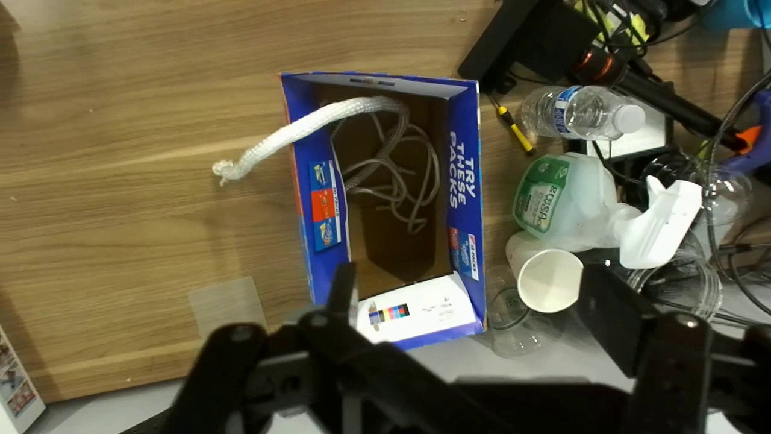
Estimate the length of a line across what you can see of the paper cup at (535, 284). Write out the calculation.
Actual size ≈ 8.3 cm
Edges: (526, 305), (553, 248)
Apparent size = √((553 - 526)² + (305 - 248)²) = 63 px
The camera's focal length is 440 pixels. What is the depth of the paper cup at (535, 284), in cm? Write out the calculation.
Depth = focal length · actual size / apparent size = 440 · 8.3 / 63 = 58.0 cm
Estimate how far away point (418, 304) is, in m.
0.46
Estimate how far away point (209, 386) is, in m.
0.09
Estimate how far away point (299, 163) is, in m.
0.38
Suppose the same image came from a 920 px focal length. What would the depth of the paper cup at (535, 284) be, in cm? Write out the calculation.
Depth = focal length · actual size / apparent size = 920 · 8.3 / 63 = 121.2 cm
